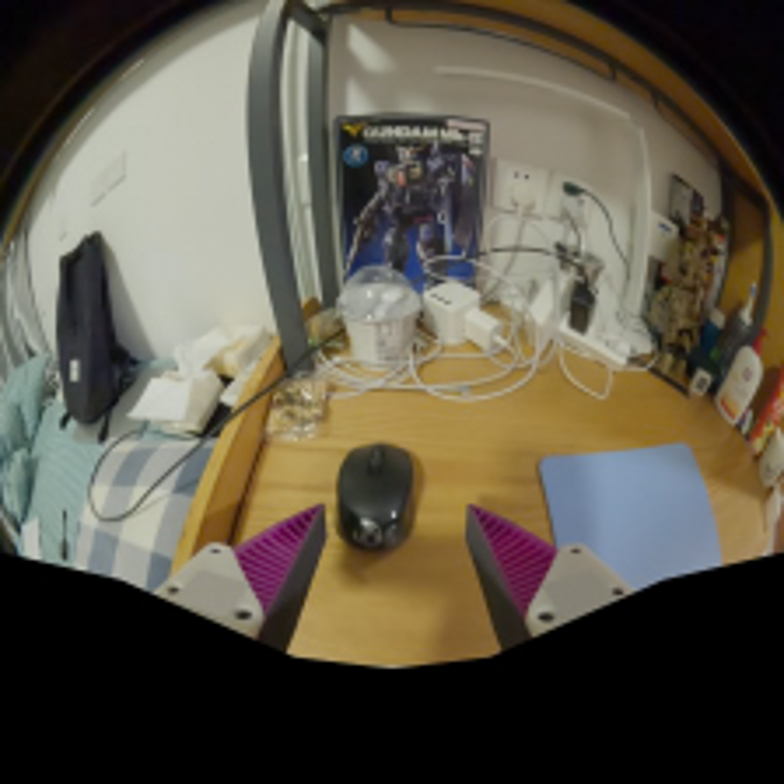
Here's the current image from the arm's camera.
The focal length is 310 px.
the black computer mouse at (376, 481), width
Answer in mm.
55 mm

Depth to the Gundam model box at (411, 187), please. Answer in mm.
327 mm

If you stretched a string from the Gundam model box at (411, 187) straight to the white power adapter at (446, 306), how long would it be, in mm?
165 mm

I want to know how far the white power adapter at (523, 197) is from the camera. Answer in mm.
368 mm

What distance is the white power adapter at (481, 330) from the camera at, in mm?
372 mm

